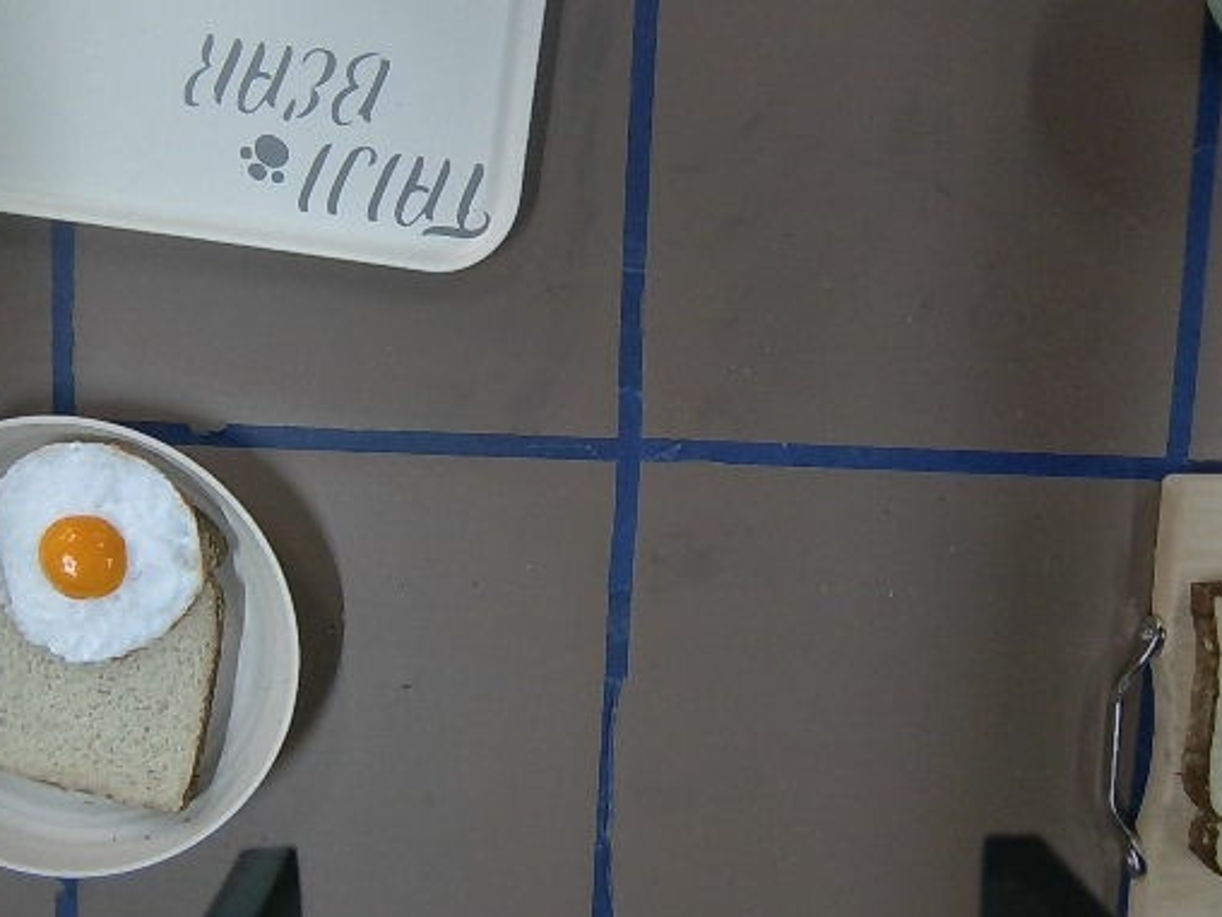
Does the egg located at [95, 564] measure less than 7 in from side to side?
yes
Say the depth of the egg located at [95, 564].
Its depth is about 18.1 in.
